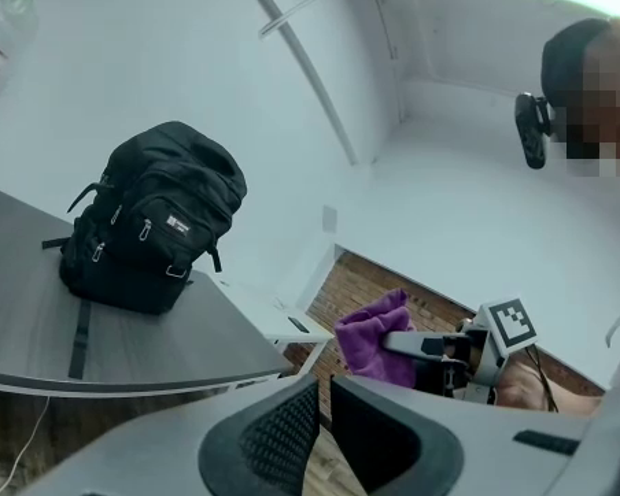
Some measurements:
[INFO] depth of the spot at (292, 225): 1.58 metres
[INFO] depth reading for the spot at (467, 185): 1.47 metres
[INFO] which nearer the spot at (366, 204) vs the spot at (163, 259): the spot at (163, 259)
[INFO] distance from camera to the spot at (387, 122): 1.87 metres
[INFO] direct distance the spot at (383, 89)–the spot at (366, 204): 1.09 metres
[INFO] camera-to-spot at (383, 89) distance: 1.61 metres
